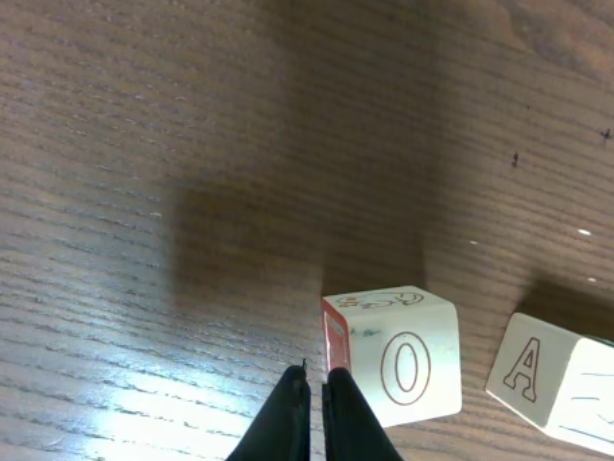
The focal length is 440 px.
From where this photo was taken, how far away is pixel (228, 316)? Answer: 131 mm
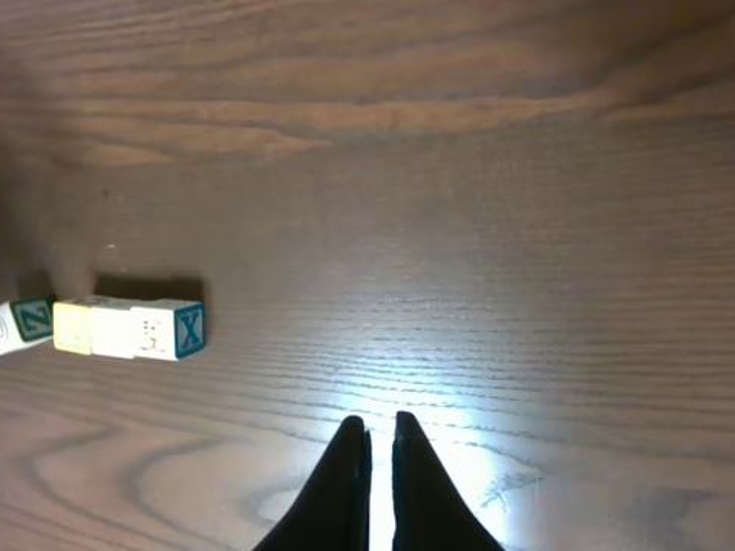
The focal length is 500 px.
From where this photo was taken, how far away is pixel (388, 262)? Answer: 274 mm
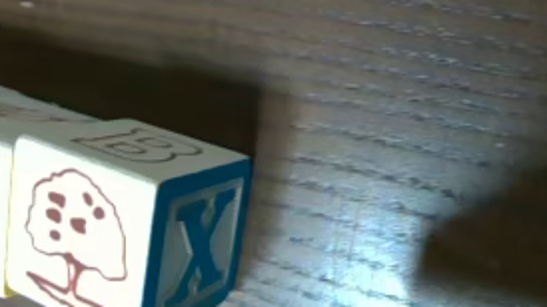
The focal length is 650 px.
From where this photo was taken, how far away is pixel (174, 128)? Answer: 133 mm
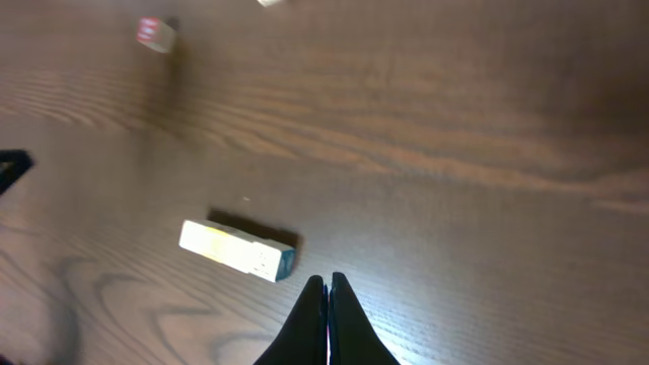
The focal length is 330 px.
From where this photo was taken, how far away is pixel (471, 41)? Answer: 284 mm
